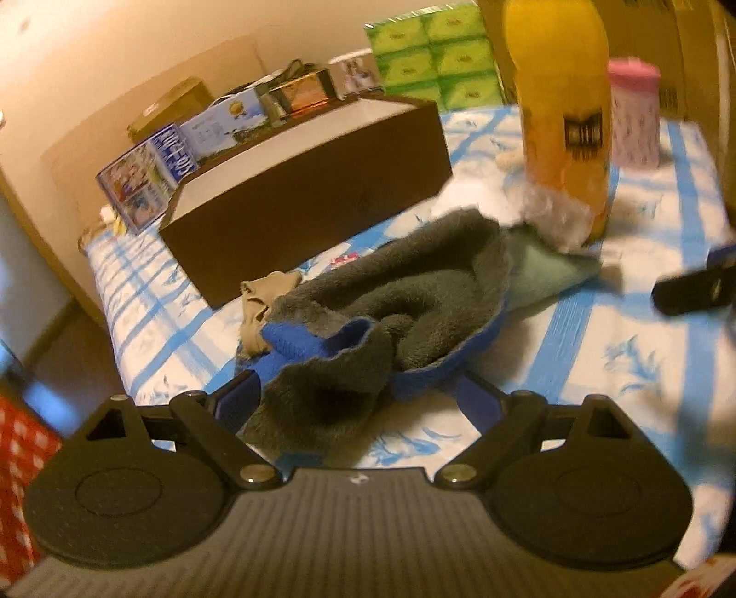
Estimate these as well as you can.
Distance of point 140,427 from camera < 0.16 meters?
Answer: Yes.
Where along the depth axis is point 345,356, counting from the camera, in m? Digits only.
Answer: 0.167
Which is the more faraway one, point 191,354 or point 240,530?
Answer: point 191,354
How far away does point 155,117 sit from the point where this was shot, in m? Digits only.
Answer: 1.200
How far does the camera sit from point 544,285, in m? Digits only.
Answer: 0.226
